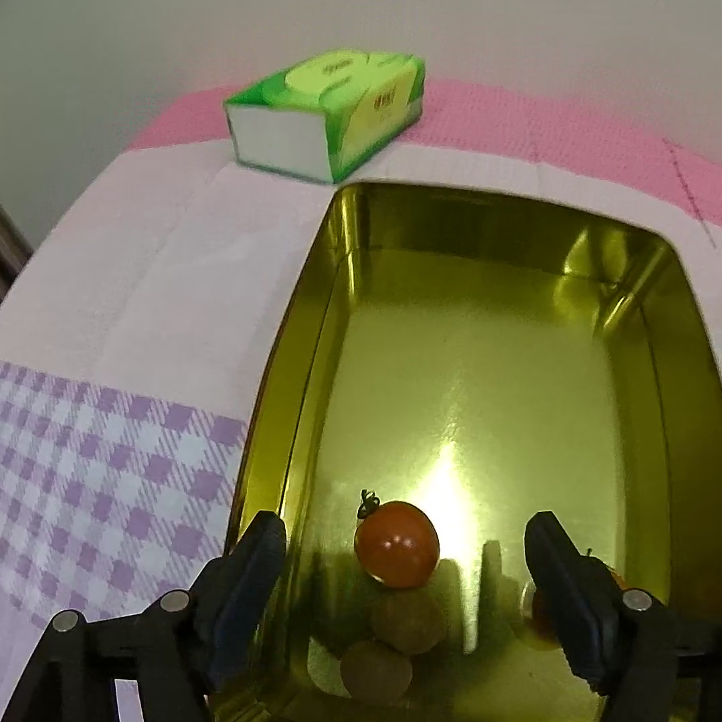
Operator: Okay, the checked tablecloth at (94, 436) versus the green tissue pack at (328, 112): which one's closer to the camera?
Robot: I'd say the checked tablecloth.
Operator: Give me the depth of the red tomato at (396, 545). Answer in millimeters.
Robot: The camera is 128 mm from the red tomato at (396, 545).
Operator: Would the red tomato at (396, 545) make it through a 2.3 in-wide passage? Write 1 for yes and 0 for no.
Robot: 1
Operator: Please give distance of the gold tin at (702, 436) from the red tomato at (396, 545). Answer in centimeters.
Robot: Roughly 13.4 cm.
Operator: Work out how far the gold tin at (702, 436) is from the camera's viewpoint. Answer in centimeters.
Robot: Depth: 14.2 cm.
